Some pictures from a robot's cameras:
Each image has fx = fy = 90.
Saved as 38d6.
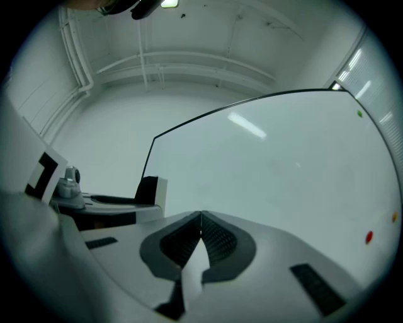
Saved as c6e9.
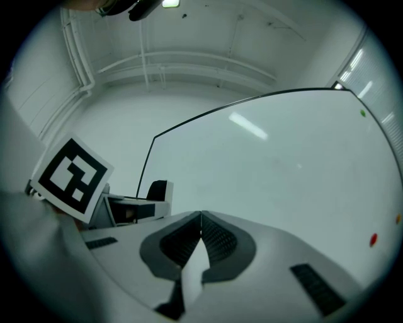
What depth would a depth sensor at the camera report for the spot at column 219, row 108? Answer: 40.0 centimetres
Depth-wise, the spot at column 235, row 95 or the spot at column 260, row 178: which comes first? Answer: the spot at column 260, row 178
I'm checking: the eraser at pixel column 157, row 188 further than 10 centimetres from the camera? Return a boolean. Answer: true
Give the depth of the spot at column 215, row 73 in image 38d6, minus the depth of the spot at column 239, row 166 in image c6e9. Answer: 119.7 centimetres
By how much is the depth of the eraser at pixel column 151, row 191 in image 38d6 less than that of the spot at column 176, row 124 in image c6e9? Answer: 105.7 centimetres
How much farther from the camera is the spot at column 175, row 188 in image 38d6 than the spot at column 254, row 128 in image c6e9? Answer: 5.5 centimetres
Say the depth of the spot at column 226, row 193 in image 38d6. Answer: 24.2 centimetres
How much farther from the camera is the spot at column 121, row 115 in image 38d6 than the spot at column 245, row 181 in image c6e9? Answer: 88.0 centimetres
